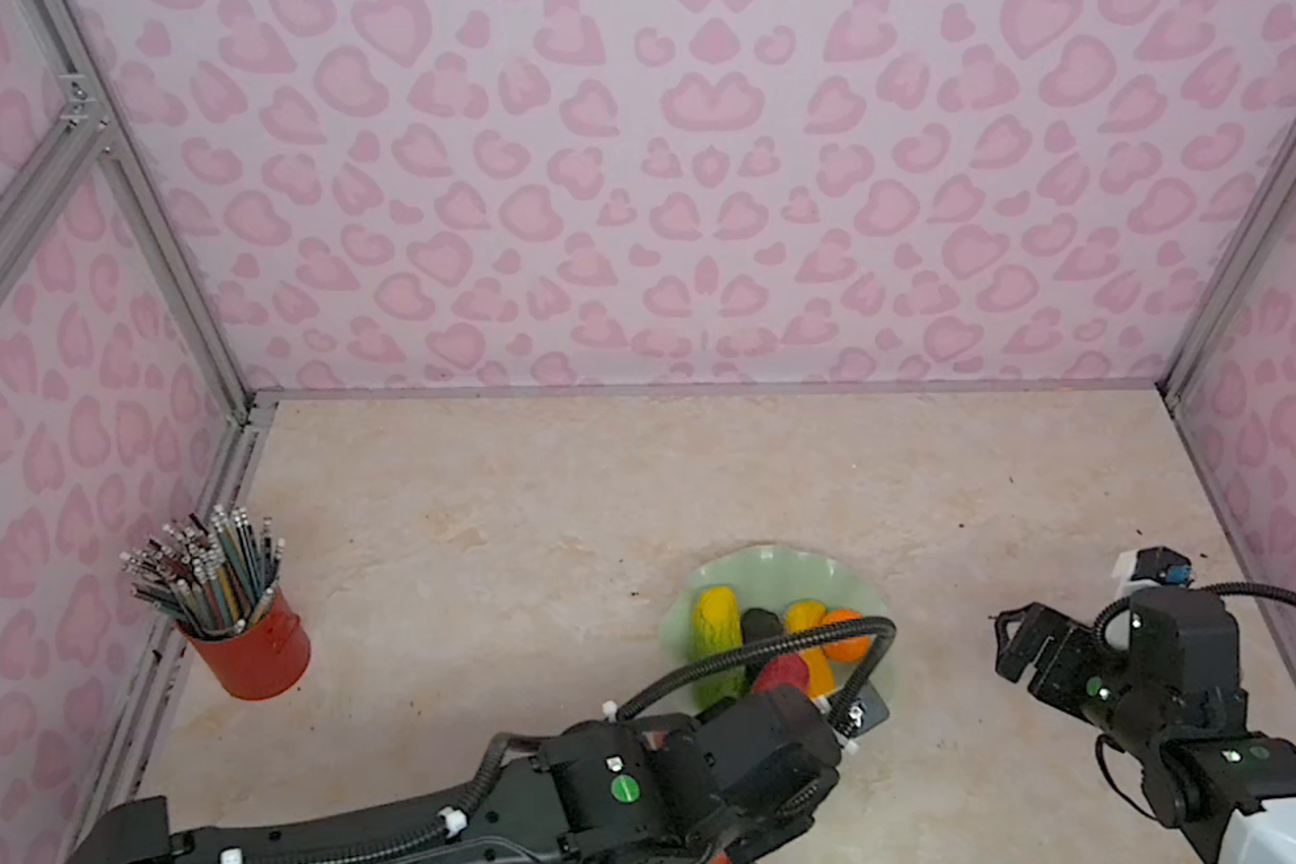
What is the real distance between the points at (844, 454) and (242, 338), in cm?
74.6
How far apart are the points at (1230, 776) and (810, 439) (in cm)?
67.0
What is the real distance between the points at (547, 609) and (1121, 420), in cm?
74.0
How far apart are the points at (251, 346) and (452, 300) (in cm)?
26.6
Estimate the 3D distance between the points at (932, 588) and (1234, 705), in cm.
43.1
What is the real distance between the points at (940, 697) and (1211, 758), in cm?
37.3
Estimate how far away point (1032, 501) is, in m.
1.135
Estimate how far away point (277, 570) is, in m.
0.902
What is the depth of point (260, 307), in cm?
117.1
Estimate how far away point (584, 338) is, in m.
1.210
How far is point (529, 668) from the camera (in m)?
0.990
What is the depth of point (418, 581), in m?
1.060
